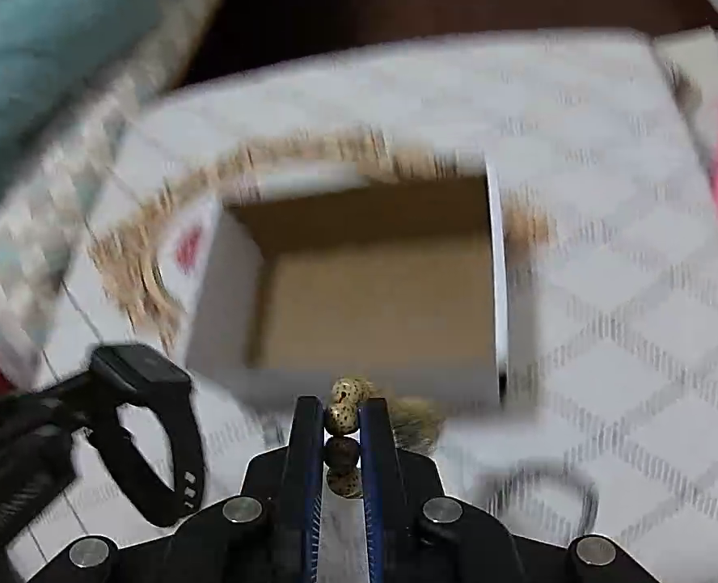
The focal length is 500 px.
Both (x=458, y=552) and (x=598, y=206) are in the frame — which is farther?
(x=598, y=206)

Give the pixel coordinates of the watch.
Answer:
[150,423]

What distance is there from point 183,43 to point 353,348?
604 mm

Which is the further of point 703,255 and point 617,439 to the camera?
point 703,255

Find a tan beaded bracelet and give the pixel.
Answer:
(348, 411)

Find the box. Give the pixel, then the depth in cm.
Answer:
[369,285], 33.9 cm

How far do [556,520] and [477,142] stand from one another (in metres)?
0.277

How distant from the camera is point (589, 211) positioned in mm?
320

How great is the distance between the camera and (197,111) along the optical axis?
1.628ft

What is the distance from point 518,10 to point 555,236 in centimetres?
108.6

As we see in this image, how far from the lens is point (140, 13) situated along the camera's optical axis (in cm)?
57.5

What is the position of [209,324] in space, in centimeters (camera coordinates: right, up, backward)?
(-9.4, -2.1, -30.4)

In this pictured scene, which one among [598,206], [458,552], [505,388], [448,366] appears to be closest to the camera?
[458,552]

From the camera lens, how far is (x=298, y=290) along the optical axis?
353 mm

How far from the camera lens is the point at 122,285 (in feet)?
1.350

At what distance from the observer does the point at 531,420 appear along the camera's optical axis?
0.272 metres

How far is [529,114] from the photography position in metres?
0.372

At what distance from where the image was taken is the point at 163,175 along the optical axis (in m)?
0.462

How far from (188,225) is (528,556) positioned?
406mm

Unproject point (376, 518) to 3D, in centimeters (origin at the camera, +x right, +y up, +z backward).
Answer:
(0.3, -4.0, -8.2)
